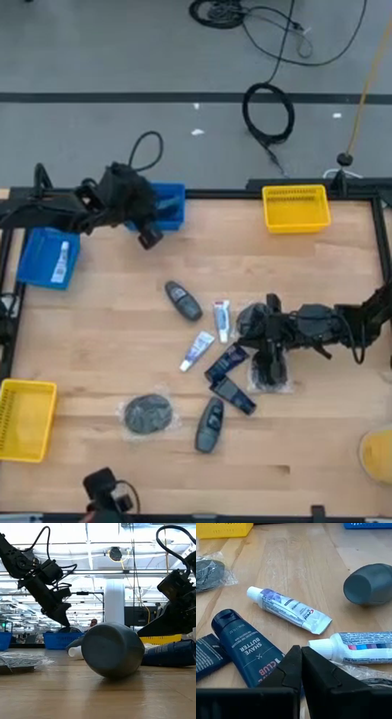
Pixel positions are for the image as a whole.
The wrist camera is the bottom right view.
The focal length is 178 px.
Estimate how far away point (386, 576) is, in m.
0.180
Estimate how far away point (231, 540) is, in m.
0.418
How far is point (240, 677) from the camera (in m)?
0.149
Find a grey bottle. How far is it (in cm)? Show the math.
Pixel: (377, 583)
Edge pixels: (378, 563), (378, 604)
Span in the image = 604 - 563 = 41 px
Physical span ~ 4.4 cm
Distance = focal length * physical span / span in the image = 178 * 4.4 / 41 = 19.1 cm
